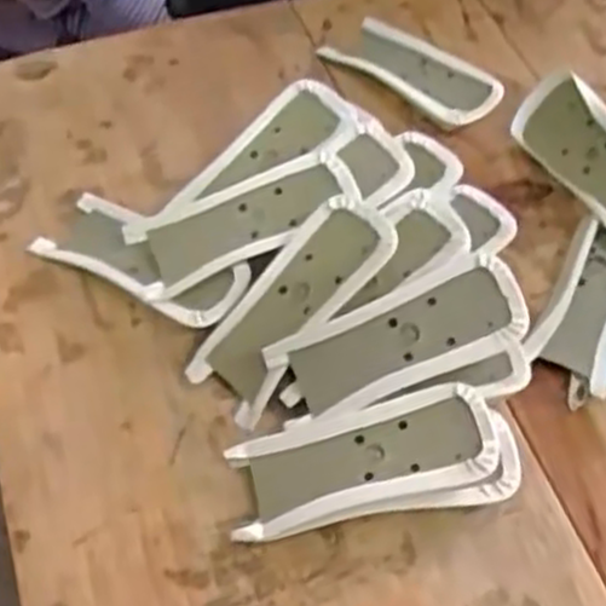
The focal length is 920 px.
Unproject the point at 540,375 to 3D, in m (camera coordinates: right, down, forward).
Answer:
(0.117, 0.036, 0.446)

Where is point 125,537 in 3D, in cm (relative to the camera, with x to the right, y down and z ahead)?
(-7.7, 10.2, 40.2)

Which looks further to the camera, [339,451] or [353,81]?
[353,81]

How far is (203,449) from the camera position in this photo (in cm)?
42.8

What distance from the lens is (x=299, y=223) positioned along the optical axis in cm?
46.7

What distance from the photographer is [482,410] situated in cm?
40.3

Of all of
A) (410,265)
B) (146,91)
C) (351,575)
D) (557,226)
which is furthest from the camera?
(146,91)

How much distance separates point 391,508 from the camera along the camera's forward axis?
1.309ft

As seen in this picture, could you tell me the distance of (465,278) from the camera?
1.375ft

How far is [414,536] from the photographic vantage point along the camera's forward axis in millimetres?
402

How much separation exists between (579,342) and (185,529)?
0.687 ft

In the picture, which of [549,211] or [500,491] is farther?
[549,211]

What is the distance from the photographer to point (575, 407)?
1.435 ft

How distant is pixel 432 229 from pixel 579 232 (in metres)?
0.10

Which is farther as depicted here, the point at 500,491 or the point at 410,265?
the point at 410,265

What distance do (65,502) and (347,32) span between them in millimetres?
358

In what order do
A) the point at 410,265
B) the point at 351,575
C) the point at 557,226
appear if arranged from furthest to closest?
the point at 557,226, the point at 410,265, the point at 351,575

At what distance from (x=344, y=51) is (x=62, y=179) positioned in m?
0.20

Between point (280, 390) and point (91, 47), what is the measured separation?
28.6 centimetres

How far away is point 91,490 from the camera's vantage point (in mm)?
412

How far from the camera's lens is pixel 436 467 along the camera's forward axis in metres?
0.40

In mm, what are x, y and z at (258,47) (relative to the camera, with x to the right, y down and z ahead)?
(-29, -165, 595)

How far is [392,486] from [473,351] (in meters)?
0.07
